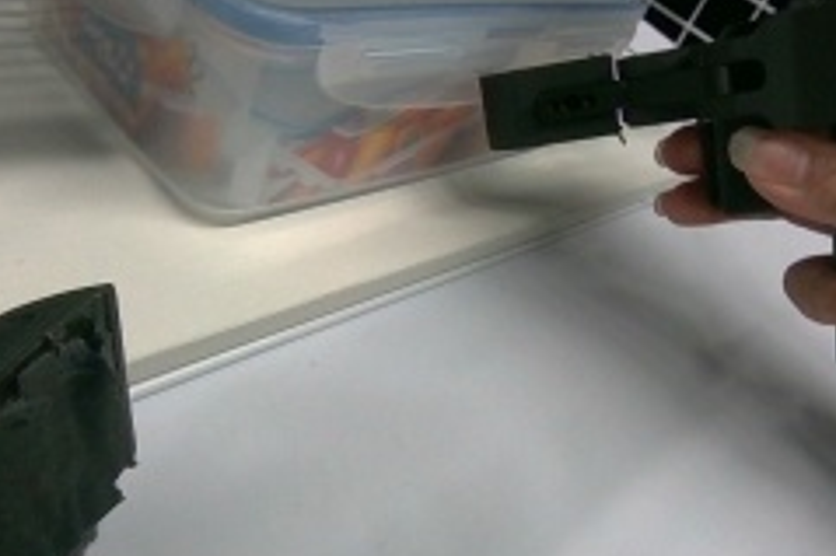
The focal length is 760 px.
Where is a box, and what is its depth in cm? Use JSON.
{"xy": [285, 8], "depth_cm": 17.9}
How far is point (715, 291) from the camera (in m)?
0.324
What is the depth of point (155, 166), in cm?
22.0
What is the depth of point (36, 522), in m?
0.067
